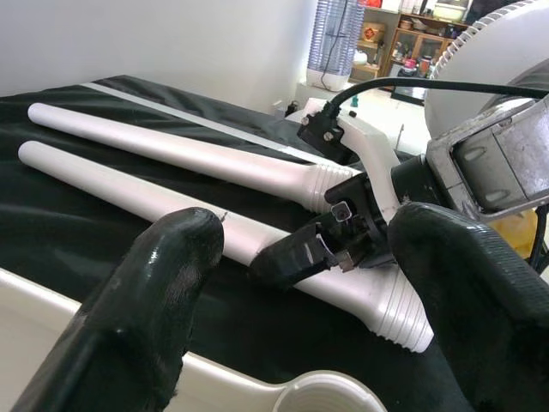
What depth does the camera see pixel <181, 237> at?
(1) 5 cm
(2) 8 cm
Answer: 2
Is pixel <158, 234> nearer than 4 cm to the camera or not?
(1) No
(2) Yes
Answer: 1
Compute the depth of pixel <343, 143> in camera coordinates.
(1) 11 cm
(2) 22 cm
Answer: 2
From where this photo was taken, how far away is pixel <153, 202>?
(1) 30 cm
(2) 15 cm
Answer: 1
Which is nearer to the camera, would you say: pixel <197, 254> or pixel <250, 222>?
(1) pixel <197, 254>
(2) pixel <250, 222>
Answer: 1
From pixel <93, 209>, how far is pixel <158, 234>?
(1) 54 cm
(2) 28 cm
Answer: 2
